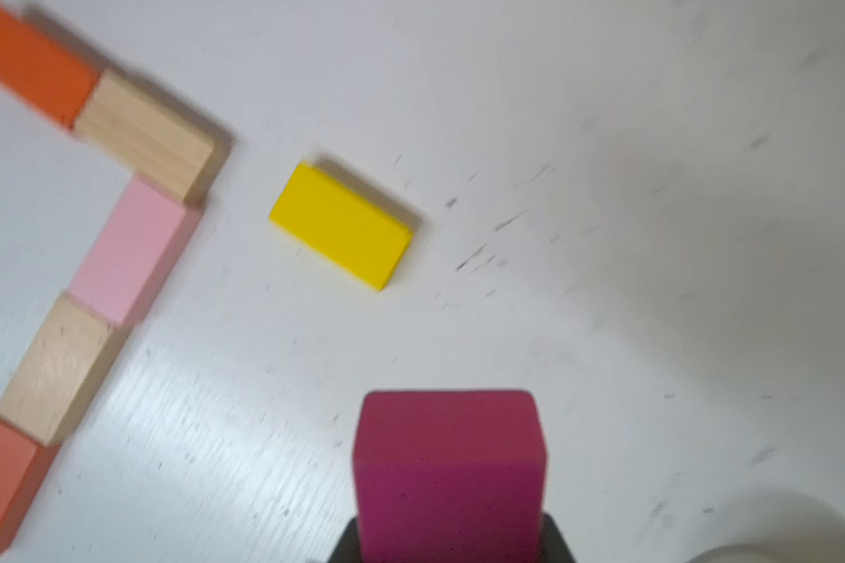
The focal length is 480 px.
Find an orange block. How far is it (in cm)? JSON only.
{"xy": [3, 466], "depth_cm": 21.5}
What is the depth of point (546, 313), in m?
0.232
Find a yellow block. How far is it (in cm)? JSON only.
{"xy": [323, 213], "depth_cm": 21.8}
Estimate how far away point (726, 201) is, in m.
0.236
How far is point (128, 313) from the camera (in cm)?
21.5
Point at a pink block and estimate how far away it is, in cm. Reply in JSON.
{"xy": [451, 456], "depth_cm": 7.7}
